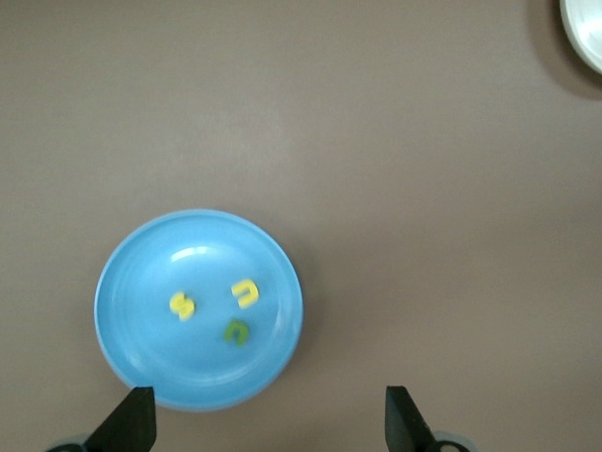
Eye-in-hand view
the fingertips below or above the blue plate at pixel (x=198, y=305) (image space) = below
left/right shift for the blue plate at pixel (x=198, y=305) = 90 millimetres to the left
